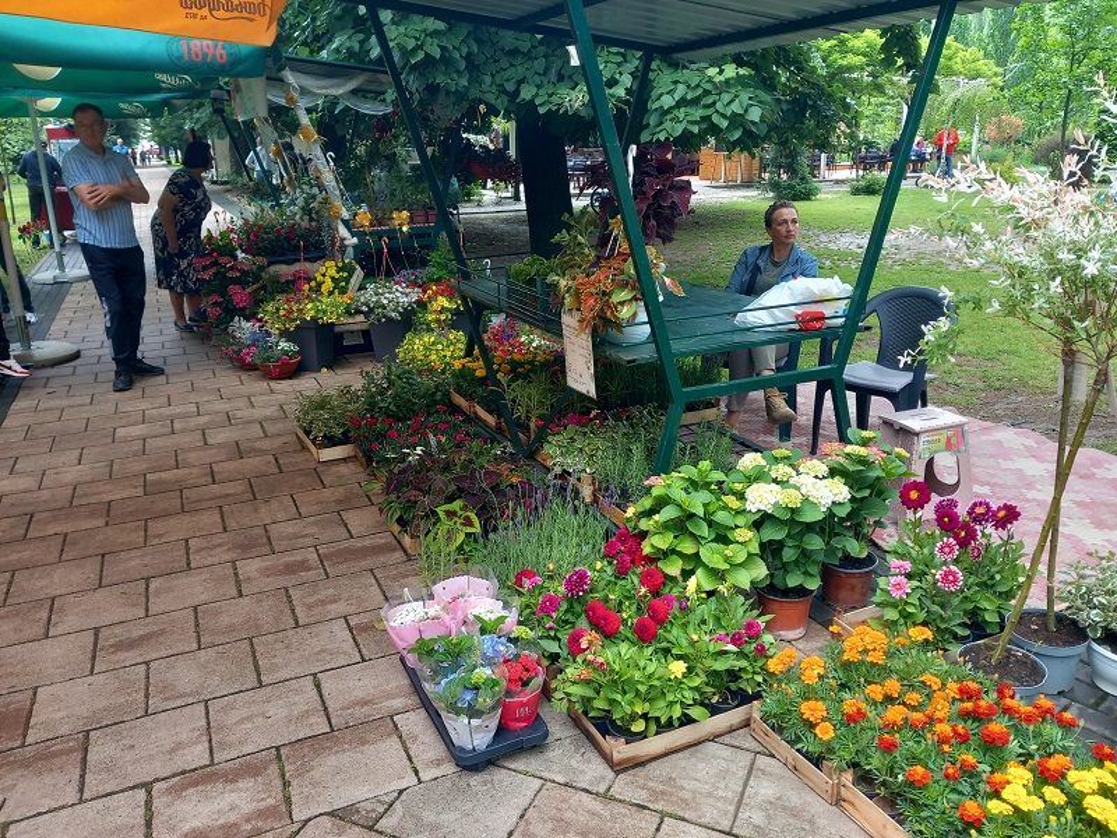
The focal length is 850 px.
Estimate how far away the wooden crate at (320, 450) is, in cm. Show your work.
Edge pixels: (296, 434), (357, 453)
Physical span ≈ 37.7 cm
Apparent span = sqrt((357 - 296)^2 + (453 - 434)^2) = 64 px
Depth = focal length * physical span / apparent span = 850 * 37.7 / 64 = 500.7 cm
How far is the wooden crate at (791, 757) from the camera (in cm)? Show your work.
Edge pixels: (750, 718), (839, 795)
Physical span ≈ 33.8 cm
Apparent span = sqrt((839 - 750)^2 + (795 - 718)^2) = 118 px
Depth = focal length * physical span / apparent span = 850 * 33.8 / 118 = 243.5 cm
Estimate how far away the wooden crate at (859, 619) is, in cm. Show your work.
Edge pixels: (830, 627), (882, 617)
Physical span ≈ 19.5 cm
Apparent span = sqrt((882 - 830)^2 + (627 - 617)^2) = 53 px
Depth = focal length * physical span / apparent span = 850 * 19.5 / 53 = 312.7 cm
